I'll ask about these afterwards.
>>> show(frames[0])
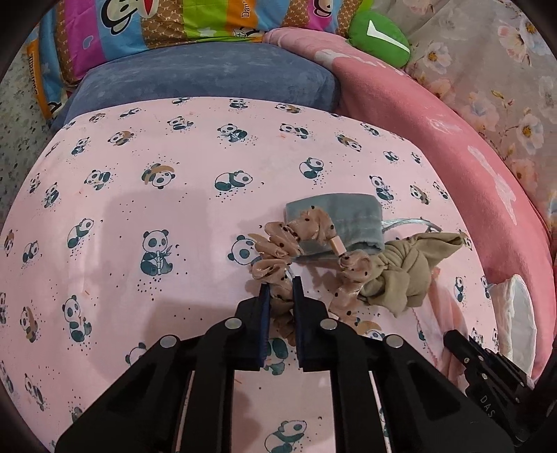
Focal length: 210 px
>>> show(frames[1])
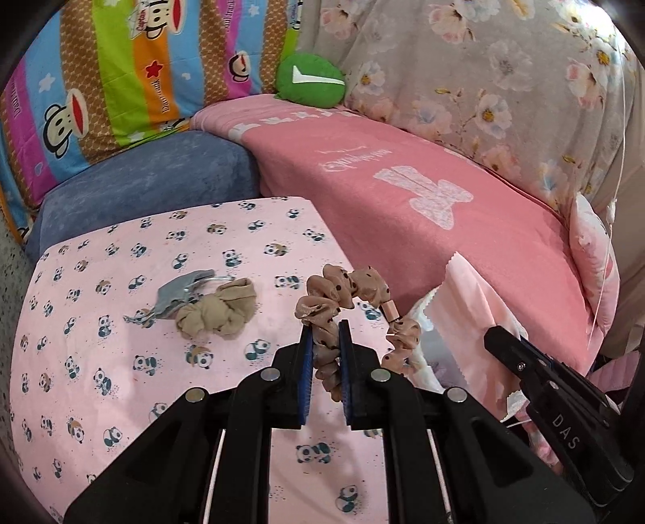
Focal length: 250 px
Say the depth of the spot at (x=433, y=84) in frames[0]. Along the camera's viewing axis, the spot at (x=433, y=84) in frames[0] is 684 millimetres out.
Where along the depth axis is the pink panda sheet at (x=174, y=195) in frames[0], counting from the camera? The pink panda sheet at (x=174, y=195) in frames[0] lies at roughly 157 millimetres from the camera.
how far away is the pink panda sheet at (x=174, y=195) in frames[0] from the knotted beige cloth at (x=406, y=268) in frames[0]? Measured in 3D, the distance from the knotted beige cloth at (x=406, y=268) in frames[0] to the pink panda sheet at (x=174, y=195) in frames[0] is 181 millimetres.
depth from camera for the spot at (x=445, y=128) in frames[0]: The depth at the spot at (x=445, y=128) in frames[0] is 346 millimetres.
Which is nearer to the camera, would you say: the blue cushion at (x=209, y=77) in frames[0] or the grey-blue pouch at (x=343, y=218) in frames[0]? Comparing the blue cushion at (x=209, y=77) in frames[0] and the grey-blue pouch at (x=343, y=218) in frames[0], the smaller distance from the camera belongs to the grey-blue pouch.
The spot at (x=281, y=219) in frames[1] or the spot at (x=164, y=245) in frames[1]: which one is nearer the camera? Checking the spot at (x=281, y=219) in frames[1] against the spot at (x=164, y=245) in frames[1], the one with less depth is the spot at (x=164, y=245) in frames[1].
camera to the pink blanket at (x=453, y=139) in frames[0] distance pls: The picture puts the pink blanket at (x=453, y=139) in frames[0] at a depth of 328 millimetres.
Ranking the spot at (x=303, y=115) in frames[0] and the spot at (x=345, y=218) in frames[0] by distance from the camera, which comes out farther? Of the pair the spot at (x=303, y=115) in frames[0] and the spot at (x=345, y=218) in frames[0], the one farther out is the spot at (x=303, y=115) in frames[0].
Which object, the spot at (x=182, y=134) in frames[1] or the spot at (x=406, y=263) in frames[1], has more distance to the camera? Between the spot at (x=406, y=263) in frames[1] and the spot at (x=182, y=134) in frames[1], the one that lies farther from the camera is the spot at (x=182, y=134) in frames[1].
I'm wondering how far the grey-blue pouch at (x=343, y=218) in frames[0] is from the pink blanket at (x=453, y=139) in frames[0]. The actual distance between the pink blanket at (x=453, y=139) in frames[0] and the grey-blue pouch at (x=343, y=218) in frames[0] is close to 424 millimetres.
